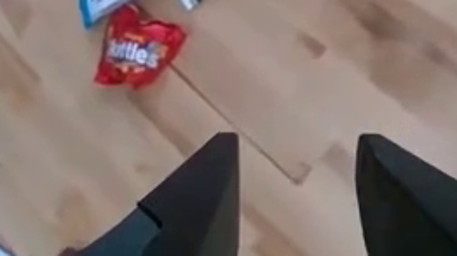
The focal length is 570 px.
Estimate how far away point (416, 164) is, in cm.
9.0
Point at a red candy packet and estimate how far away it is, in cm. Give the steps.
Location: (143, 44)
Edges: (120, 84), (150, 21)
Apparent span = √((150 - 120)² + (84 - 21)²) = 70 px
True span ≈ 5.3 cm
Distance from the camera = focal length × true span / apparent span = 570 × 5.3 / 70 = 43.2 cm
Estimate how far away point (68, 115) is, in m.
0.481
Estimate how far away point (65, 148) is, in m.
0.480
